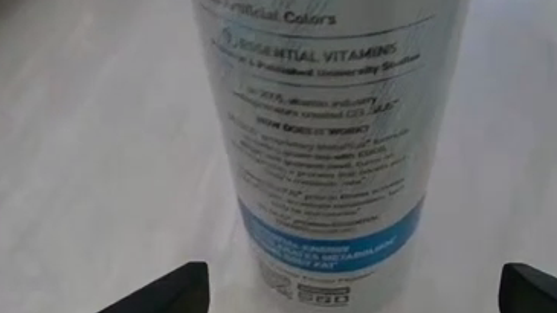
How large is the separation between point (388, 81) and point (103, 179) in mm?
157

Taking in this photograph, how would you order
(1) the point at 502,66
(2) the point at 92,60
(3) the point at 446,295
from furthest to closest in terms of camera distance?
1. (2) the point at 92,60
2. (1) the point at 502,66
3. (3) the point at 446,295

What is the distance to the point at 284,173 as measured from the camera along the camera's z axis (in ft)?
0.356

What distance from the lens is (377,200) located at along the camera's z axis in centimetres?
11.5

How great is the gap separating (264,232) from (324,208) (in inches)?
0.90

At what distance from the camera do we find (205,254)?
0.182 meters

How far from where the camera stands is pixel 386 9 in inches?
3.11

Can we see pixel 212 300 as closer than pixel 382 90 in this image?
No

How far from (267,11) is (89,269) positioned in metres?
0.137

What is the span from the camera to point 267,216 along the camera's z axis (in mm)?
123

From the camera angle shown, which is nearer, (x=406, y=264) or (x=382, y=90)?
(x=382, y=90)

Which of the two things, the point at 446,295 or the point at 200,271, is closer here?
the point at 200,271

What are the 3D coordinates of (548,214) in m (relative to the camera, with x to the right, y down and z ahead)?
(0.103, 0.022, 0.184)

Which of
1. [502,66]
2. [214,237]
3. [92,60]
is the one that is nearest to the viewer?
[214,237]

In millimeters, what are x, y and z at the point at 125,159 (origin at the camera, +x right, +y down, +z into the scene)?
(-67, 2, 221)

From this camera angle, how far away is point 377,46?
83 mm

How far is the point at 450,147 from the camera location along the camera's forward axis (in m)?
0.212

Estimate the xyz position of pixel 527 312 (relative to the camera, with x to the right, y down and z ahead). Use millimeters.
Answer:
(47, 29, 89)

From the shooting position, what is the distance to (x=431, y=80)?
96 mm

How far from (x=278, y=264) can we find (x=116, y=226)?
8.5 cm

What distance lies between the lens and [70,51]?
28.3 centimetres

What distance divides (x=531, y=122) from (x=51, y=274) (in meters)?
0.209
